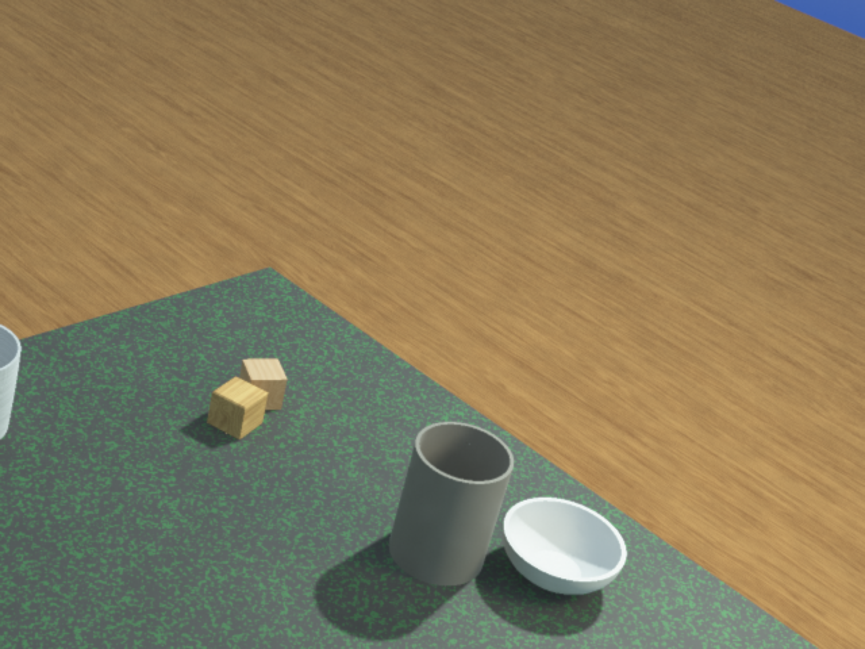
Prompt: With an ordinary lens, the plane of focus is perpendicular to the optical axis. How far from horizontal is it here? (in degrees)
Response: About 60°

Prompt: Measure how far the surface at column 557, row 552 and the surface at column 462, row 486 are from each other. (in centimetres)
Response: About 16 cm

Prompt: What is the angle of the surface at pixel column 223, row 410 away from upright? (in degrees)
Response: About 0°

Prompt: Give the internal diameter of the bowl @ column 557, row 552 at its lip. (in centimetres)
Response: About 10 cm

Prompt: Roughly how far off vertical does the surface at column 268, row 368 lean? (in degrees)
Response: About 90°

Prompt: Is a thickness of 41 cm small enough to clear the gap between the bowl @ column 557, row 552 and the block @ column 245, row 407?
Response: Nope

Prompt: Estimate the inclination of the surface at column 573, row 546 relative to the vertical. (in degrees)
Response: About 54°

